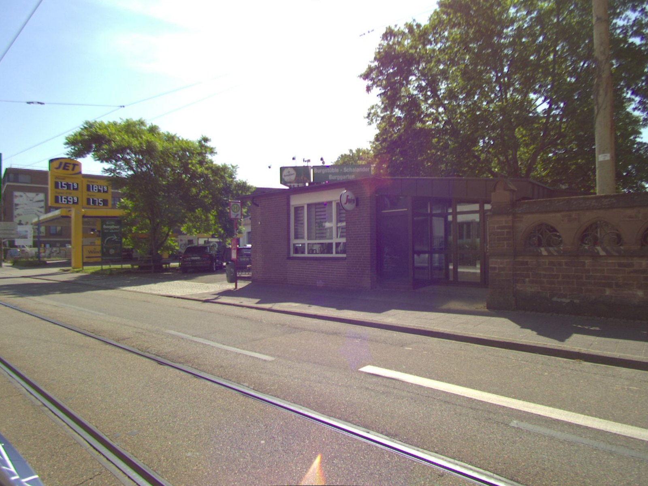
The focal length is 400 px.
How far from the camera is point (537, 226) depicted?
846cm

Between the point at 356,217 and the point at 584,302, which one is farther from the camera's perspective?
the point at 356,217

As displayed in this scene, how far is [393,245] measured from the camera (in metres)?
12.2

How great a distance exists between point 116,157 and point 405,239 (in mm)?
15863

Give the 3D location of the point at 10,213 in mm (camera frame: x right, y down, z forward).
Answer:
(-60855, -5581, 77514)

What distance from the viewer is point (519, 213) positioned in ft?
28.2

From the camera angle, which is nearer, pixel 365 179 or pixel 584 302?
pixel 584 302

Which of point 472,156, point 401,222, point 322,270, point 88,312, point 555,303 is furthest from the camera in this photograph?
point 472,156

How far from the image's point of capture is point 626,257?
738 cm

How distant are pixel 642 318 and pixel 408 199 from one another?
6.18 metres

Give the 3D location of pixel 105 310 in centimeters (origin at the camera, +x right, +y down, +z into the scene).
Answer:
(-548, 164, 1007)

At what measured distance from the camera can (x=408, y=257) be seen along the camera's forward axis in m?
11.9

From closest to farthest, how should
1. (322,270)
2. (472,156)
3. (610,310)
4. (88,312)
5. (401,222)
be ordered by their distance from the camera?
1. (610,310)
2. (88,312)
3. (401,222)
4. (322,270)
5. (472,156)

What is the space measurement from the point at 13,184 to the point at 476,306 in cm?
9420

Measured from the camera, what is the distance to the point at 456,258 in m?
13.7

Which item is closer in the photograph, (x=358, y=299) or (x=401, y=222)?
(x=358, y=299)

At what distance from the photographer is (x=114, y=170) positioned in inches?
811

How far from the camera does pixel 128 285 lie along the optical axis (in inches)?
717

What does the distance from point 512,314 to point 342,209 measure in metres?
6.79

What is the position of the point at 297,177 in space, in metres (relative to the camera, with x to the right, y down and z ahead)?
(-0.96, -2.31, 14.53)

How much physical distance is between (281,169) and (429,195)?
5.66m

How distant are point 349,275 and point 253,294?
10.3ft

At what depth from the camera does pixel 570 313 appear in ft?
26.0
